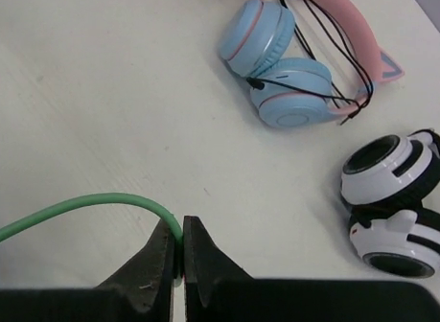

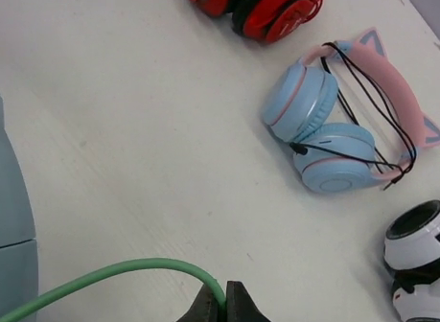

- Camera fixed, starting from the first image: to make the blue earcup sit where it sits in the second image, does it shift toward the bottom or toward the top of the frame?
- toward the bottom
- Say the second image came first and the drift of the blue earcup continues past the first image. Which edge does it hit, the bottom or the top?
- the top
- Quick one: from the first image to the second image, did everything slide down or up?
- down
